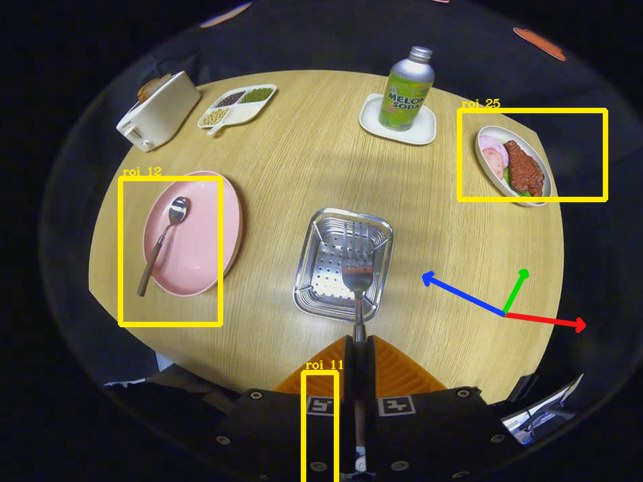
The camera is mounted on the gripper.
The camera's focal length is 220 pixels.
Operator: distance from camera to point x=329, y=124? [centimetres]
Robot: 33.8
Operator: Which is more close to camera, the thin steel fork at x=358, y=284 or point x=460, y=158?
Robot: thin steel fork at x=358, y=284
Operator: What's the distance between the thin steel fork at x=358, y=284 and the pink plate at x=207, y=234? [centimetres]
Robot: 25.2
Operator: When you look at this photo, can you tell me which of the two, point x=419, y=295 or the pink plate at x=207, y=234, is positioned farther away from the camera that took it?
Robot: pink plate at x=207, y=234
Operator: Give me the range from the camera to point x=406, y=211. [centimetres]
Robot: 28.9
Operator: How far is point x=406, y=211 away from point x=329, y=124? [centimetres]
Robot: 22.5
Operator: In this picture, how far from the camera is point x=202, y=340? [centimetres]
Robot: 28.1
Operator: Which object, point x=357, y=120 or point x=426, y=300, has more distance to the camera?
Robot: point x=357, y=120
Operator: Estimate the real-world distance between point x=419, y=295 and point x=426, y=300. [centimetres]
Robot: 1.3
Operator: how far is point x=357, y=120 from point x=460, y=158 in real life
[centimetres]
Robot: 20.0
